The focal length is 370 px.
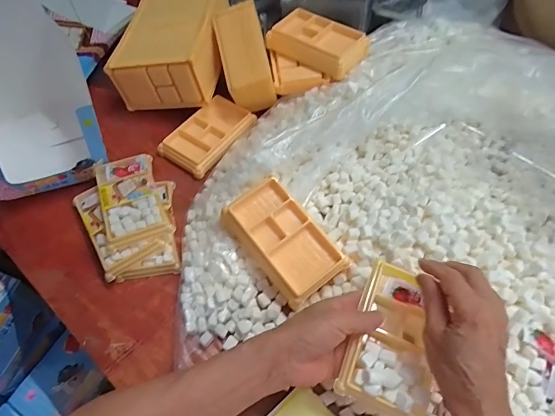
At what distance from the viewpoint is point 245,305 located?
41.6 centimetres

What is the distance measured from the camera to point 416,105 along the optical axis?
544mm

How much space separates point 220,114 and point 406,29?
1.105 ft

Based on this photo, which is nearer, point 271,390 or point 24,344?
point 271,390

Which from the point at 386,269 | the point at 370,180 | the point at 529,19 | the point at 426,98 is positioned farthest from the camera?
the point at 529,19

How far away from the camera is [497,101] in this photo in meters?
0.596

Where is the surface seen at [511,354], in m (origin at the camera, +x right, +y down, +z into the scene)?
(0.241, 0.151, 0.405)

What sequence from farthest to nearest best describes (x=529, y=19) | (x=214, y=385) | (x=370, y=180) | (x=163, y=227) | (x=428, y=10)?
(x=529, y=19) → (x=428, y=10) → (x=370, y=180) → (x=163, y=227) → (x=214, y=385)

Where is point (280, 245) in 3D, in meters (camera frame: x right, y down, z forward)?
(0.002, 0.042, 0.417)

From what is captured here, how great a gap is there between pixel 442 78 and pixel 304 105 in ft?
0.692

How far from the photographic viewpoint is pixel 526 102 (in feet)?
1.939

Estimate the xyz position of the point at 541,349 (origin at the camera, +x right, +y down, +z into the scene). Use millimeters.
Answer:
(267, 145, 401)

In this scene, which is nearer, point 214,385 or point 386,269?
point 214,385

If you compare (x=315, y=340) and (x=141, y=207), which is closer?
(x=315, y=340)

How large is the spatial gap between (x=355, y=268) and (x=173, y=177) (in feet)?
0.933

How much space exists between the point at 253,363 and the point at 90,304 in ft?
0.730

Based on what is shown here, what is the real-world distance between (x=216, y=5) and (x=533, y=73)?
46.7 cm

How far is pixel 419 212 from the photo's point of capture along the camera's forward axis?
0.457 meters

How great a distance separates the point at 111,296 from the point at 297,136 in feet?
0.987

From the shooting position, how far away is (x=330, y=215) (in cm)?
49.3

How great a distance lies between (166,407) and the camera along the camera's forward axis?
0.960 feet

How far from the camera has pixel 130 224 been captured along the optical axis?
1.411 feet

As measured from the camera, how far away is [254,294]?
426 mm
